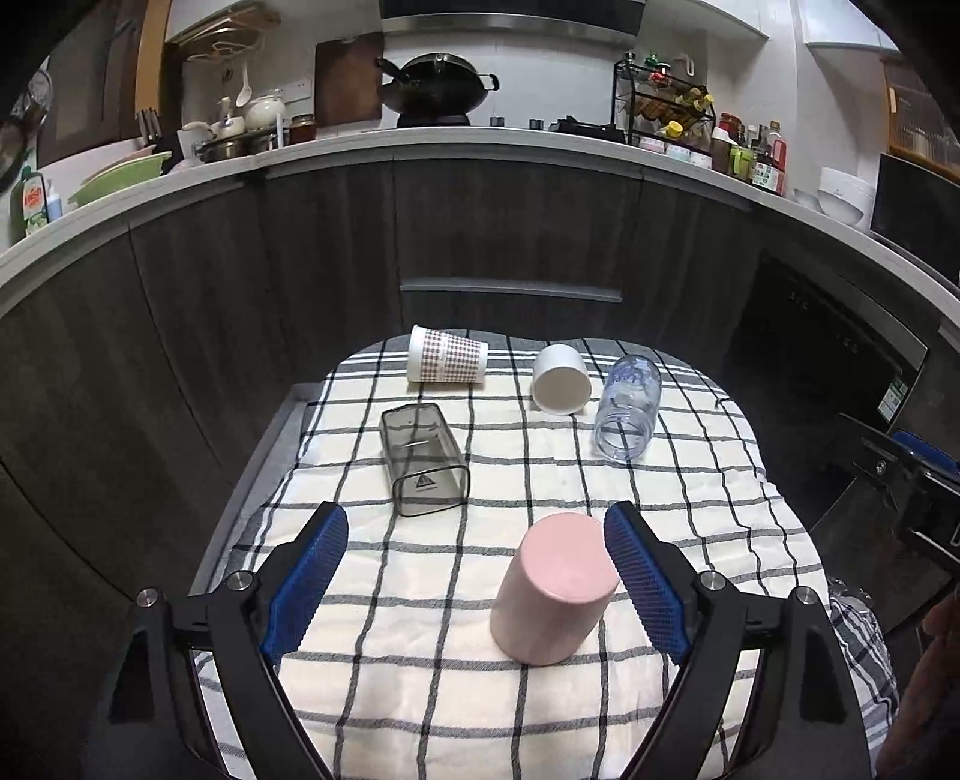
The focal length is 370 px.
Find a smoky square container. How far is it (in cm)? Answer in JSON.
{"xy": [423, 458], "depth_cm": 29.9}
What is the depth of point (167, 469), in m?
0.526
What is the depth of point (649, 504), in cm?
33.0
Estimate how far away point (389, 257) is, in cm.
86.3
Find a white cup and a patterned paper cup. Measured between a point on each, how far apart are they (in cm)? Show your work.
White cup: pixel (561, 378), depth ≈ 40.1 cm
Patterned paper cup: pixel (447, 353), depth ≈ 43.3 cm
Gap in the image plane ≈ 13.3 cm
Depth gap = 43.3 − 40.1 = 3.2 cm
Distance = √(gap in the image plane² + depth gap²) = √(13.3² + 3.2²) = 13.7 cm
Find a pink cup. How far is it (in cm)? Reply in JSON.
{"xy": [554, 587], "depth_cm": 16.2}
